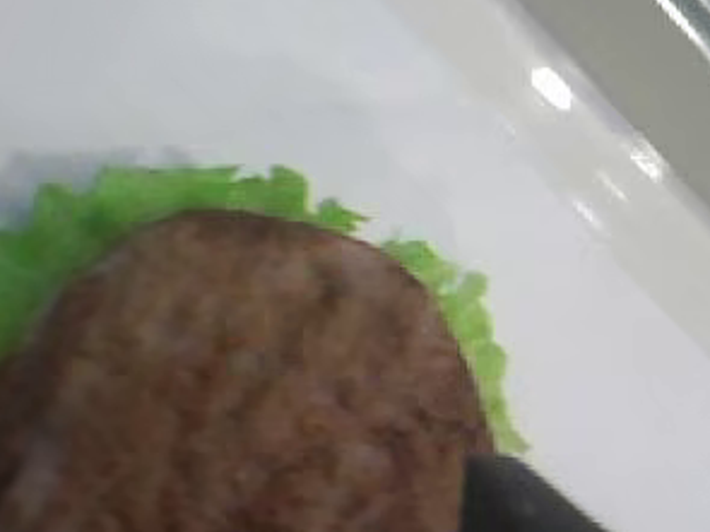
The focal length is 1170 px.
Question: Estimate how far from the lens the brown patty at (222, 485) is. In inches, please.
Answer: 7.1 in.

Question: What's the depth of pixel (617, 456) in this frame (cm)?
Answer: About 26.2 cm from the camera.

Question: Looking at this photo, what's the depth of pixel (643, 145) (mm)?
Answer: The depth is 260 mm.

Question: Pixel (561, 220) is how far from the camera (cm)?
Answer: It's about 25.5 cm away.

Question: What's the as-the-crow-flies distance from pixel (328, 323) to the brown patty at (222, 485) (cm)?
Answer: It's about 3.1 cm.

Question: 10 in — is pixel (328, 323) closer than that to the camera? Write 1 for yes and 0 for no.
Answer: 1

